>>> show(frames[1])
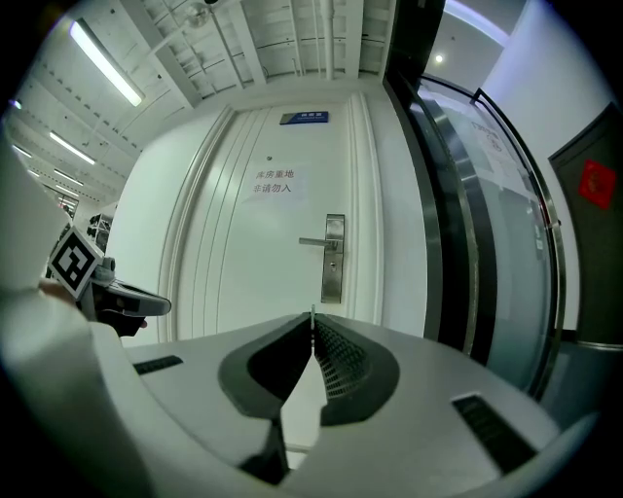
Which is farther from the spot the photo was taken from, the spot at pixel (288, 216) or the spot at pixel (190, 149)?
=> the spot at pixel (190, 149)
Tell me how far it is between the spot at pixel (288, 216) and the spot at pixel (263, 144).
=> approximately 51.8 centimeters
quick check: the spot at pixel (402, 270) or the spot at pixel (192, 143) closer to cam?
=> the spot at pixel (402, 270)
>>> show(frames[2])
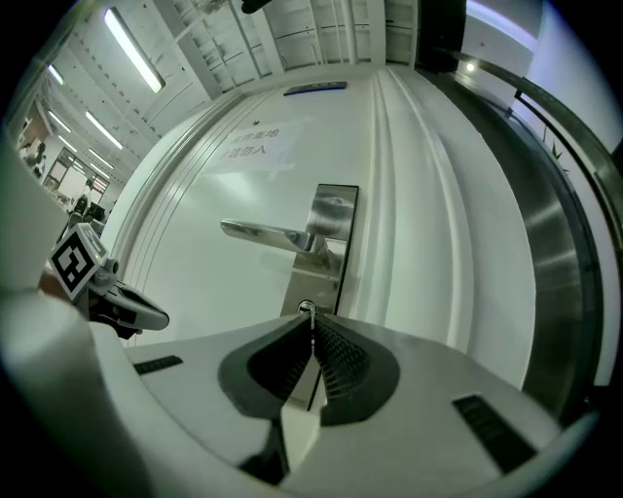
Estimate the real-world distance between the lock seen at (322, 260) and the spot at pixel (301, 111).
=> approximately 53.6 centimeters
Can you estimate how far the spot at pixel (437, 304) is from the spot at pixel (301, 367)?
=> approximately 13.8 centimeters
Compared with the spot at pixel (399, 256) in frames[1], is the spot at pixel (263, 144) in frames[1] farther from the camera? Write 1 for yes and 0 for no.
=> 1
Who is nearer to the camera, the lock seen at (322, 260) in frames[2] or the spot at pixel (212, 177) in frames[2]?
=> the lock seen at (322, 260) in frames[2]
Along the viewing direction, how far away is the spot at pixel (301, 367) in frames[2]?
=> approximately 8.9 centimeters
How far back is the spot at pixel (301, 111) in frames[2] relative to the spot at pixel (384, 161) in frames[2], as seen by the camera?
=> approximately 18.6 centimeters
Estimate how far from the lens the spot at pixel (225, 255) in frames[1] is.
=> approximately 59.5 centimeters
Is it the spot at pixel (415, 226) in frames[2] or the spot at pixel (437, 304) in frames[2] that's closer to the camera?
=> the spot at pixel (437, 304) in frames[2]
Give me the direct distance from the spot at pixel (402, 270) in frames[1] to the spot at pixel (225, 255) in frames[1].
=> approximately 72.7 centimeters
